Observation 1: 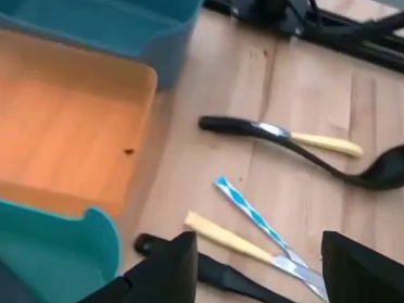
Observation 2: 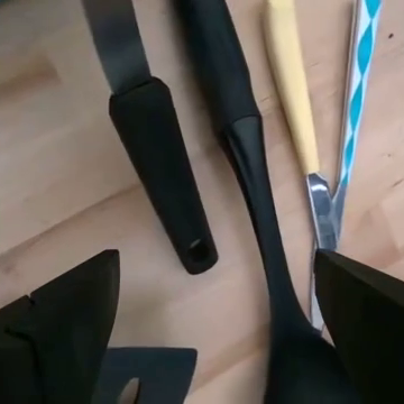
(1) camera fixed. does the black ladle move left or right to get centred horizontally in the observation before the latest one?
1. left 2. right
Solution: 1
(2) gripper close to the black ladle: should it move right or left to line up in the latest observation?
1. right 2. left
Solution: 1
